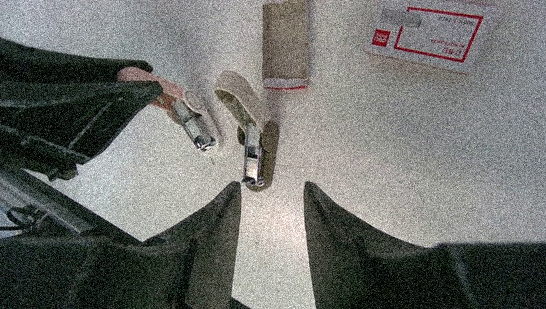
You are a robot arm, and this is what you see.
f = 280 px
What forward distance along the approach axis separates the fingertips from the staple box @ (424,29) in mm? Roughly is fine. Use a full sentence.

Along the tool axis, the staple box @ (424,29) sits beyond the tool tip by 90 millimetres.

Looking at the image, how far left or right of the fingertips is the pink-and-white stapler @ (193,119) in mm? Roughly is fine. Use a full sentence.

The sideways correction needed to align the end effector with the pink-and-white stapler @ (193,119) is 73 millimetres left.

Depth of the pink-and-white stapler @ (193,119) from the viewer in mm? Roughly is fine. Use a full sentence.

The pink-and-white stapler @ (193,119) lies at roughly 256 millimetres from the camera.

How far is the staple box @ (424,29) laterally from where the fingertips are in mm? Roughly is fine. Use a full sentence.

To be in line with the staple box @ (424,29), the fingertips should slide 97 millimetres right.

